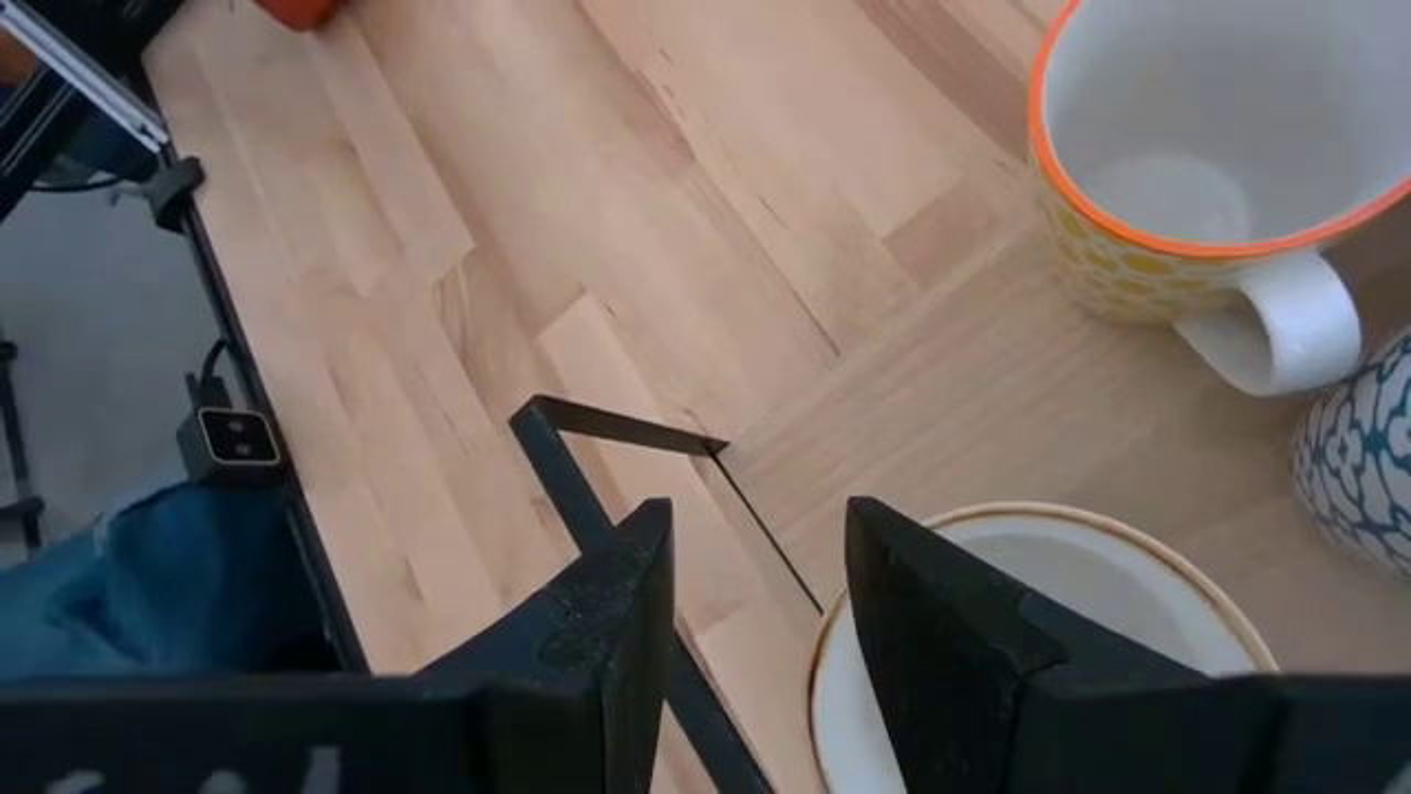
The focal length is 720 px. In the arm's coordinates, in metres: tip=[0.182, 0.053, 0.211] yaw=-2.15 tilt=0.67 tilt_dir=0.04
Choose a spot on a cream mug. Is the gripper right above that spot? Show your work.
Cream mug: pixel (1065, 550)
Where the gripper would land: (940, 527)
Error right in the picture ≈ 0.043 m
Error up in the picture ≈ -0.005 m
Picture right, in the arm's axes = (cos(yaw), sin(yaw)) = (cos(-2.15), sin(-2.15)) = (-0.547, -0.837)
Picture up, in the arm's axes = (-sin(yaw), cos(yaw)) = (0.837, -0.547)
Move = error right × picture right + error up × picture up = 0.043 × (-0.547, -0.837) + (-0.005) × (0.837, -0.547) = (-0.028, -0.033) m
New position = tip + move = (0.182, 0.053) + (-0.028, -0.033) = (0.154, 0.020) m
Length of the move = √((-0.028)² + (-0.033)²) = 0.043 m
Lined up (within 0.02 m)? 0.043 ≥ 0.02, so no
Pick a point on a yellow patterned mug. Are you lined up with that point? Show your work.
Yellow patterned mug: pixel (1222, 109)
Where the gripper would land: (940, 527)
Error right in the picture ≈ 0.099 m
Error up in the picture ≈ 0.129 m
Picture right, in the arm's axes = (cos(yaw), sin(yaw)) = (cos(-2.15), sin(-2.15)) = (-0.547, -0.837)
Picture up, in the arm's axes = (-sin(yaw), cos(yaw)) = (0.837, -0.547)
Move = error right × picture right + error up × picture up = 0.099 × (-0.547, -0.837) + 0.129 × (0.837, -0.547) = (0.054, -0.153) m
New position = tip + move = (0.182, 0.053) + (0.054, -0.153) = (0.236, -0.100) m
Length of the move = √(0.054² + (-0.153)²) = 0.162 m
Lined up (within 0.02 m)? 0.162 ≥ 0.02, so no
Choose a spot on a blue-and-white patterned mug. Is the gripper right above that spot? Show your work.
Blue-and-white patterned mug: pixel (1354, 431)
Where the gripper would land: (940, 527)
Error right in the picture ≈ 0.107 m
Error up in the picture ≈ 0.022 m
Picture right, in the arm's axes = (cos(yaw), sin(yaw)) = (cos(-2.15), sin(-2.15)) = (-0.547, -0.837)
Picture up, in the arm's axes = (-sin(yaw), cos(yaw)) = (0.837, -0.547)
Move = error right × picture right + error up × picture up = 0.107 × (-0.547, -0.837) + 0.022 × (0.837, -0.547) = (-0.040, -0.102) m
New position = tip + move = (0.182, 0.053) + (-0.040, -0.102) = (0.142, -0.049) m
Length of the move = √((-0.040)² + (-0.102)²) = 0.110 m
Lined up (within 0.02 m)? 0.110 ≥ 0.02, so no
